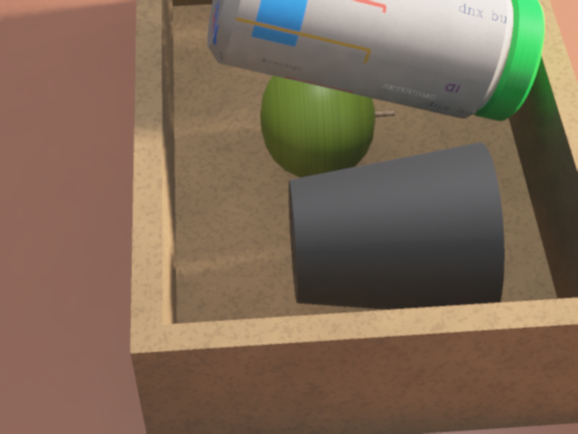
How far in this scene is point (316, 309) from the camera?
0.545 m

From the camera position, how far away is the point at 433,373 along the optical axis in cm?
47.0

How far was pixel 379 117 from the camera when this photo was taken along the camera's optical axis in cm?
62.5

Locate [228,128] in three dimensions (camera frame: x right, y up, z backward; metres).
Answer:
(-0.032, 0.046, -0.621)

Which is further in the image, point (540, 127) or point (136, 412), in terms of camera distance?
point (540, 127)

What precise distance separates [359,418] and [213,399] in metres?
0.064

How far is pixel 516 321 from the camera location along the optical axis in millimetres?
452

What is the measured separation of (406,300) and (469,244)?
0.038 m

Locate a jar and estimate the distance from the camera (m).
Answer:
[391, 49], 0.511 m

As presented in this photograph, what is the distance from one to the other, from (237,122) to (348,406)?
0.642ft

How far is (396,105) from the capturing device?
631mm

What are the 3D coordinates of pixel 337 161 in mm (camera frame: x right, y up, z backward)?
(23, 26, -564)

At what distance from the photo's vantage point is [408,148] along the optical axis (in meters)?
0.610

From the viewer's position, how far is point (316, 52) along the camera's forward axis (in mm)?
510

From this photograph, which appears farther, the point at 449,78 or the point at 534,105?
the point at 534,105

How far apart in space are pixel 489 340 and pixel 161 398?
5.16 inches

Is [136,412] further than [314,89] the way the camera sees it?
No

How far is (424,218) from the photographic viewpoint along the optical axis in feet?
1.607
